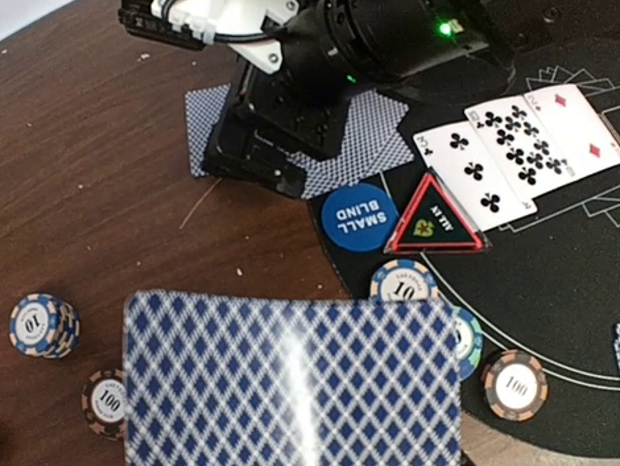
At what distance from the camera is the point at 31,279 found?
28.6 cm

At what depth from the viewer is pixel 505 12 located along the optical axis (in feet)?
0.433

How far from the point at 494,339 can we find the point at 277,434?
21.6 cm

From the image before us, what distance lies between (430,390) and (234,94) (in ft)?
0.642

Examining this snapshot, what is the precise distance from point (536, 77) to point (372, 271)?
230 millimetres

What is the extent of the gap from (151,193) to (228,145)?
0.110 m

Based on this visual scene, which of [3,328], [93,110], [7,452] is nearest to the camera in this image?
[7,452]

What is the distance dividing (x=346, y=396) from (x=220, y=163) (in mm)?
181

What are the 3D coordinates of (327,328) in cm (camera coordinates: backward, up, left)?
(-7.5, -1.6, -0.3)

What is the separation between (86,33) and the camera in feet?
1.314

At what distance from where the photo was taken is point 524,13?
0.425 feet

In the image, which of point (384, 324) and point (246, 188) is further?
point (246, 188)

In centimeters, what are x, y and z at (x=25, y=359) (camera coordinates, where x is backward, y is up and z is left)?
(-26.0, -8.9, 20.0)

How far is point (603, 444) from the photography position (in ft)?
0.699

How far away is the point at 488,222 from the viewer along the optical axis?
0.917 ft

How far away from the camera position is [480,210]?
0.283 metres

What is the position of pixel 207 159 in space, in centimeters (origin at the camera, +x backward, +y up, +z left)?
(-23.1, 3.9, 5.5)

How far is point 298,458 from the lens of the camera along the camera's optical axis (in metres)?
0.068

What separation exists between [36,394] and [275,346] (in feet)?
0.882

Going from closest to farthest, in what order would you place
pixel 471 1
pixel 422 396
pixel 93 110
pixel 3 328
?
pixel 422 396 → pixel 471 1 → pixel 3 328 → pixel 93 110

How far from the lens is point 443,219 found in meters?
0.280

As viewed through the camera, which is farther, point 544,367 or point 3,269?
point 3,269

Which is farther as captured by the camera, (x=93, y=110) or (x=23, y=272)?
(x=93, y=110)
